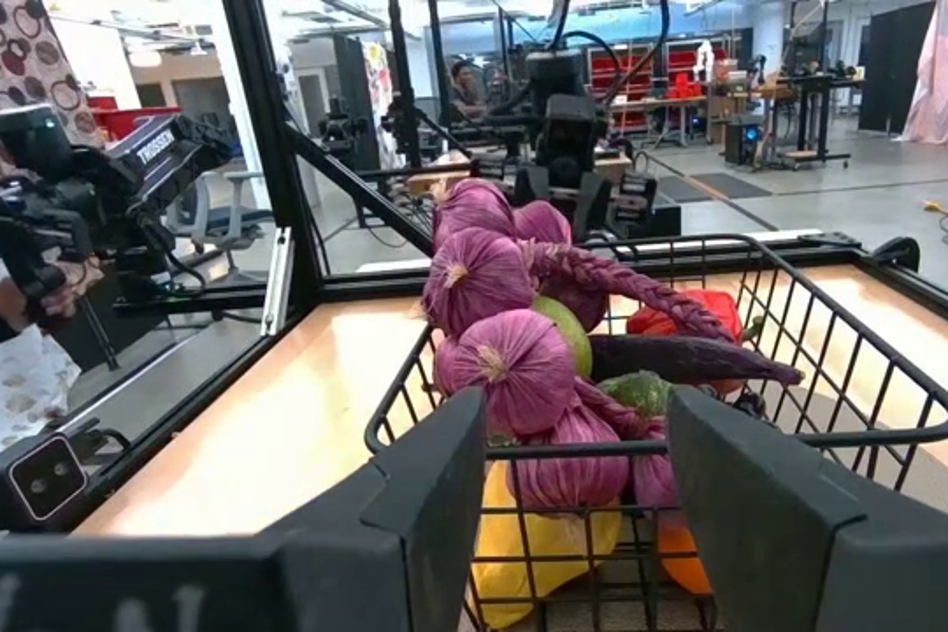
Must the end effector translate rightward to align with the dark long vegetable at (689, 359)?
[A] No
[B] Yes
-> B
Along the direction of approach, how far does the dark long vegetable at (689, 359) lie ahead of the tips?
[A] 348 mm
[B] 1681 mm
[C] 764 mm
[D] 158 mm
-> D
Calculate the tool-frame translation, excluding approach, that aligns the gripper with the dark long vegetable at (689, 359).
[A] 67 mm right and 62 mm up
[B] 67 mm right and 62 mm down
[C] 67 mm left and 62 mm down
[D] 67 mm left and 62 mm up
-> B
